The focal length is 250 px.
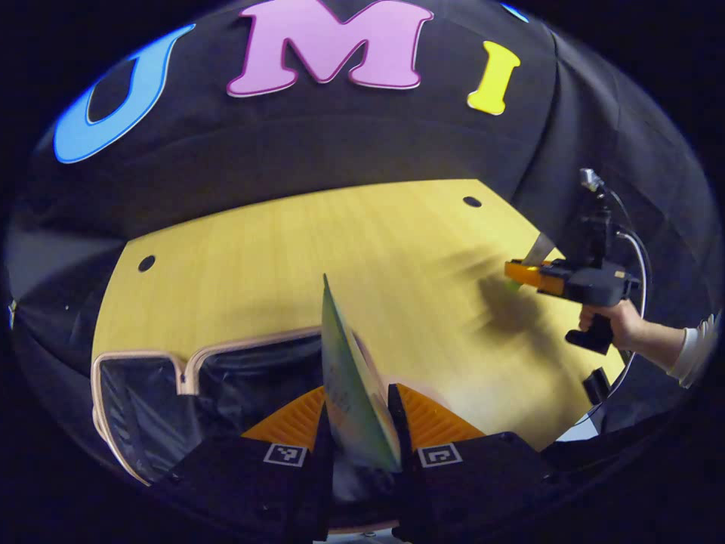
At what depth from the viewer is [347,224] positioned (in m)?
0.507

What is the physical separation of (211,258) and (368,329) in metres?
0.341

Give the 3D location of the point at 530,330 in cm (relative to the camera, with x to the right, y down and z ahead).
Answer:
(30.8, 12.0, 35.3)

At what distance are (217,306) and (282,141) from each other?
0.366 m

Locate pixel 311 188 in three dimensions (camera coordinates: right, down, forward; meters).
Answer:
(-0.122, -0.226, 0.537)

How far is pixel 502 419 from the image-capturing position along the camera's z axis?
246 millimetres

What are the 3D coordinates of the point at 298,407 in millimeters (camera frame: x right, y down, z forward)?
(-31, 75, 98)

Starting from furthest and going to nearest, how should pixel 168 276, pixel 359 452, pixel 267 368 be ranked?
1. pixel 168 276
2. pixel 267 368
3. pixel 359 452

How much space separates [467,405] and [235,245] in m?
0.518

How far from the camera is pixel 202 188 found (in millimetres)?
408

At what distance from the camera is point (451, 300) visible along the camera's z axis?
1.290 feet

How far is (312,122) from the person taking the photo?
0.373m

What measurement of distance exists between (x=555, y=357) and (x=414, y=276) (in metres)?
0.331

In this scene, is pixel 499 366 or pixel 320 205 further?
pixel 320 205

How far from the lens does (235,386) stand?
0.247m

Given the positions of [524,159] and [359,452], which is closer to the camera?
[359,452]

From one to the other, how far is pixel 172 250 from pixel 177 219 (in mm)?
95

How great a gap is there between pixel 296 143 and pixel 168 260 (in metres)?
0.387

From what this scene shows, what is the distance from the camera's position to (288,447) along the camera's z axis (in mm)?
61

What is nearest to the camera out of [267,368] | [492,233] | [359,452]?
[359,452]

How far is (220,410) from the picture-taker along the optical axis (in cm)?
21.7

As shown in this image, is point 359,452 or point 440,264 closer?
point 359,452

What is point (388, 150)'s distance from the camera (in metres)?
0.507
